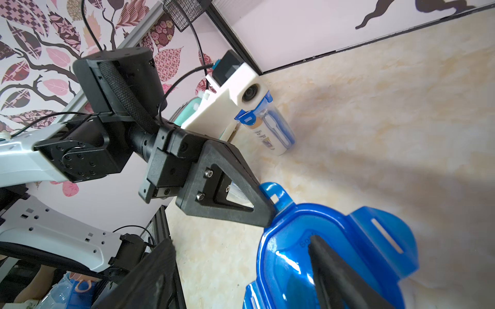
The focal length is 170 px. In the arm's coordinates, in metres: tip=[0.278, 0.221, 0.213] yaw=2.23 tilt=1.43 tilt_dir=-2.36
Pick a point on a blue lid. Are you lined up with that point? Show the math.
Blue lid: pixel (277, 268)
Spot straight below the gripper: (288, 276)
Gap right in the image ≈ -0.007 m
Gap up in the image ≈ 0.006 m
Image right, in the arm's axes = (cos(yaw), sin(yaw)) = (cos(2.23), sin(2.23)) = (-0.612, 0.790)
Image up, in the arm's axes = (-sin(yaw), cos(yaw)) = (-0.790, -0.612)
Move = gap right × image right + gap up × image up = -0.007 × (-0.612, 0.790) + 0.006 × (-0.790, -0.612) = (0.000, -0.009) m
Target = tip + move = (0.278, 0.221) + (0.000, -0.009) = (0.278, 0.212) m
Length of the move = √(0.000² + (-0.009)²) = 0.009 m
Lined up (within 0.02 m)? 0.009 < 0.02, so yes
